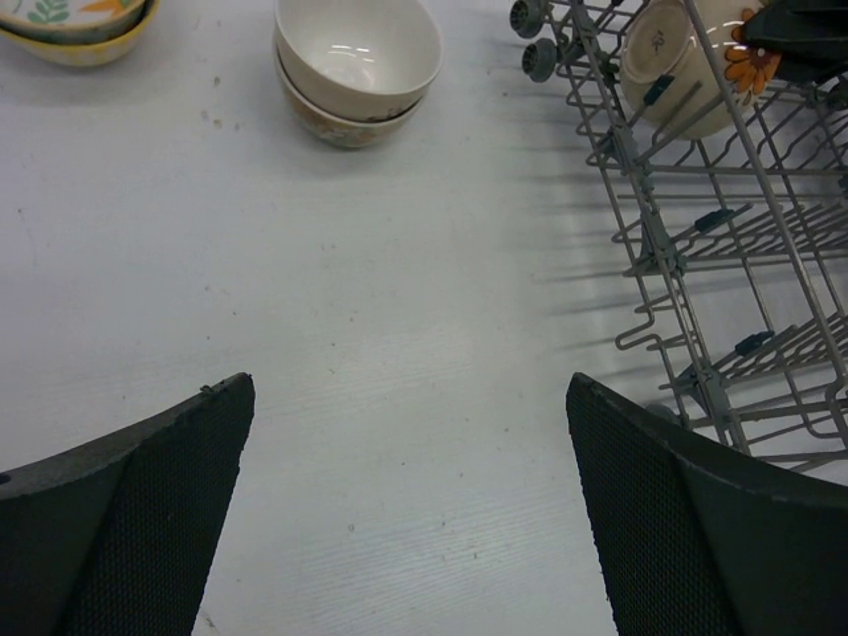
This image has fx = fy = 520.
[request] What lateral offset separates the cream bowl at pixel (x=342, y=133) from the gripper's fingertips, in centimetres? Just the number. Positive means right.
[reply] -5.5
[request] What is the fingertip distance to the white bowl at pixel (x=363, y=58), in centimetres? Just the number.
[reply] 33.9
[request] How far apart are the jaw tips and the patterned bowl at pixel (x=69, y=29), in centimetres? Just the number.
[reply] 34.4
